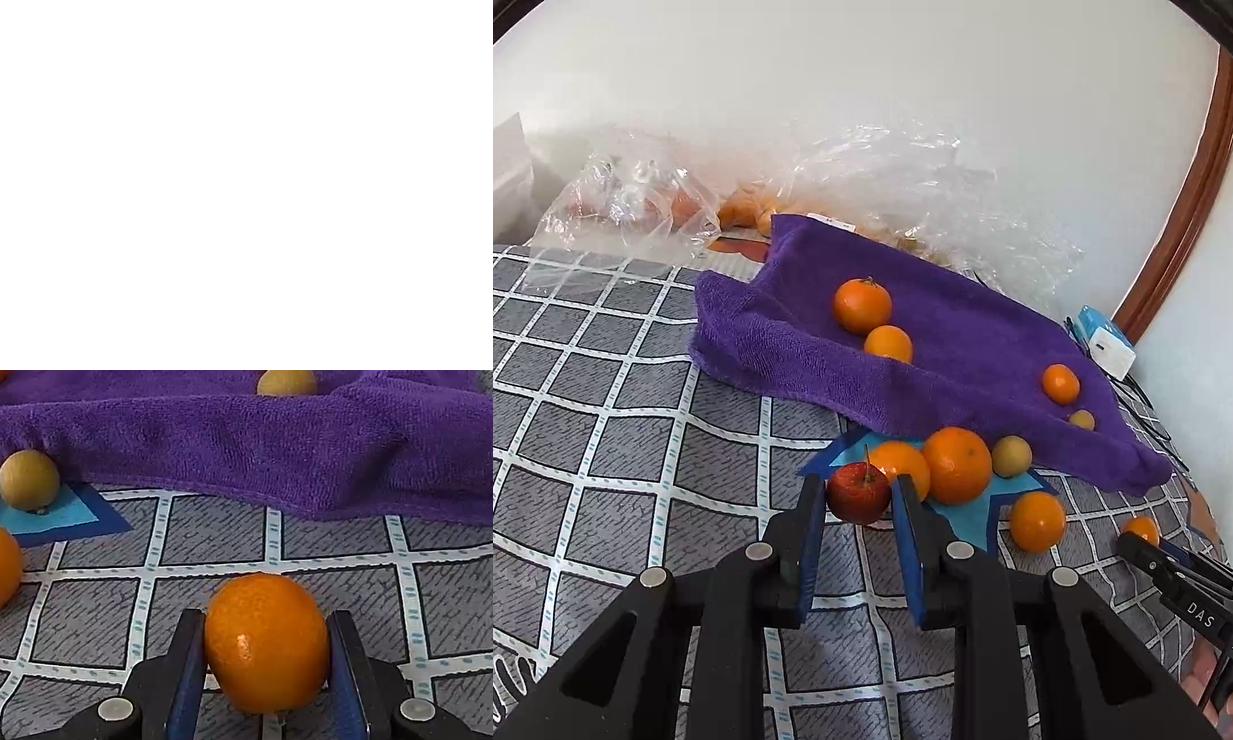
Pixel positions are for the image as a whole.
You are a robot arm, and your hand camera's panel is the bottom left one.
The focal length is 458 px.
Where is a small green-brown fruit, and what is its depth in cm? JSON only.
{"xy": [288, 379], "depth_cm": 18.4}
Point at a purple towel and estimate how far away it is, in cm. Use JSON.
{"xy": [184, 418], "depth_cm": 15.9}
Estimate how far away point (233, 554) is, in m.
0.155
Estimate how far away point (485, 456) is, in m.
0.128
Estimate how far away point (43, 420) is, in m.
0.169
